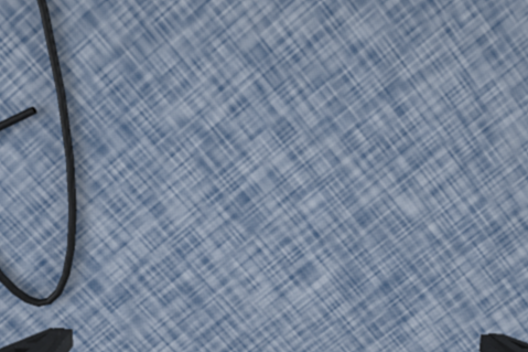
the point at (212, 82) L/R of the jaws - Left.
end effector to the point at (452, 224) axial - 212 mm.
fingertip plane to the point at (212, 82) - 204 mm.
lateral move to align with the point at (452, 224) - Right by 140 mm.
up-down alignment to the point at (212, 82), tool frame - Up by 75 mm.
